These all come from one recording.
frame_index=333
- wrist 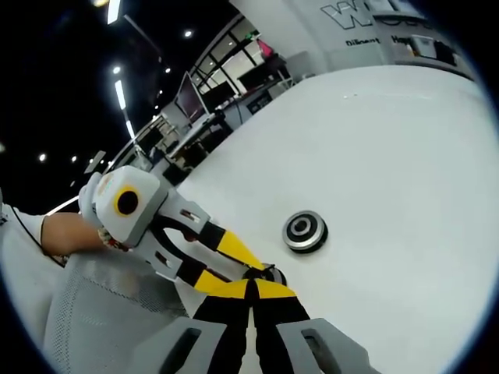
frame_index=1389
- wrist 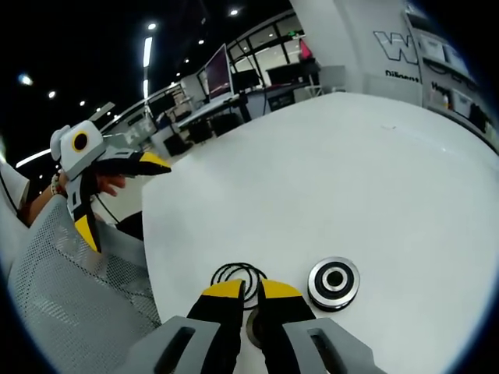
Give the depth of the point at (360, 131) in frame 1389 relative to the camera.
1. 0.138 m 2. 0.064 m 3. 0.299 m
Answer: 3
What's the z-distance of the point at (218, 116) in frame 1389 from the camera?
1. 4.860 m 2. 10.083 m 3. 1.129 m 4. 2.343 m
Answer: 4
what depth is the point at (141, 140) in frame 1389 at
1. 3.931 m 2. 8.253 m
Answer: 1
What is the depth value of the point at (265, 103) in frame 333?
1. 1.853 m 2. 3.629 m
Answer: 1
